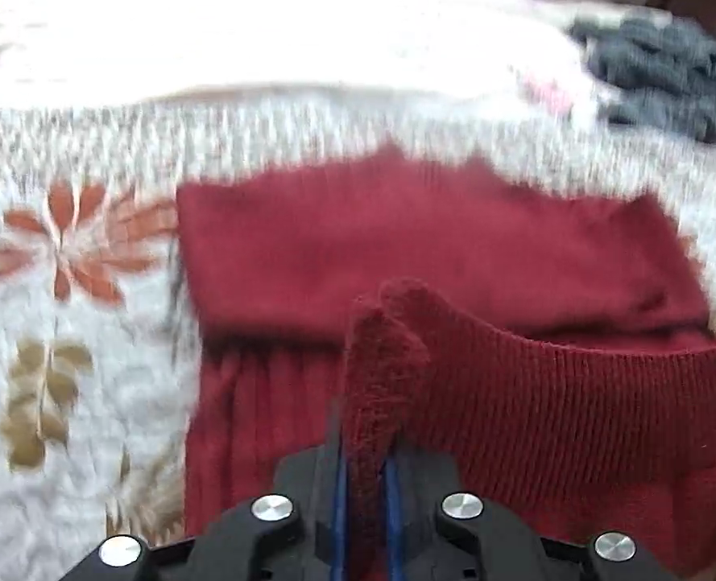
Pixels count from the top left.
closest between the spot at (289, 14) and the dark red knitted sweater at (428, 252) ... The dark red knitted sweater at (428, 252)
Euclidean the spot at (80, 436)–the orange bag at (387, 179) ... No orange bag in view
